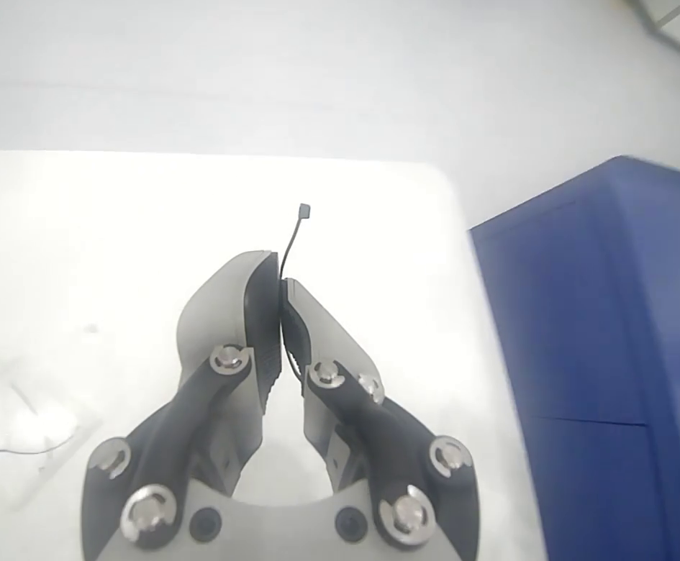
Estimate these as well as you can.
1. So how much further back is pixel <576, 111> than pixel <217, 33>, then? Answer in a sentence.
The depth gap between pixel <217, 33> and the farther pixel <576, 111> is 0.97 metres.
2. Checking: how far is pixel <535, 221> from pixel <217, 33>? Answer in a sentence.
Taking depth into account, pixel <535, 221> and pixel <217, 33> are 1.35 metres apart.
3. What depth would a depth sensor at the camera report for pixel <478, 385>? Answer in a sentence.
The picture puts pixel <478, 385> at a depth of 0.46 metres.
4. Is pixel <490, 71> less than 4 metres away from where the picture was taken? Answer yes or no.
yes
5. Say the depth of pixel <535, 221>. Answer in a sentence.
In this image, the depth of pixel <535, 221> is roughly 0.53 metres.
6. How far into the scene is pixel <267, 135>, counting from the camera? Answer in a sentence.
From the viewpoint of this photo, pixel <267, 135> is 1.24 metres away.
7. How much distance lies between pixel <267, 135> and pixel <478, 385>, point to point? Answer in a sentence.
Measured in 3D, the distance from pixel <267, 135> to pixel <478, 385> is 1.11 metres.
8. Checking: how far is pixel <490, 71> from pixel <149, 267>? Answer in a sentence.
The straight-line distance between pixel <490, 71> and pixel <149, 267> is 2.21 metres.
